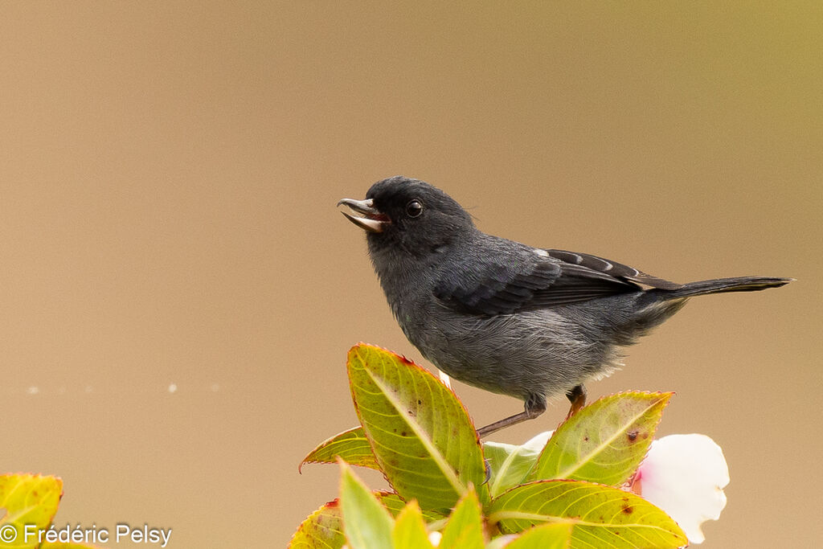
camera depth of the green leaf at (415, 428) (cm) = 31
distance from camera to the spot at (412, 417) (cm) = 31
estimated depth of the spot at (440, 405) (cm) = 31
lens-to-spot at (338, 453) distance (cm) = 34
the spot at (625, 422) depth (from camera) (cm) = 31
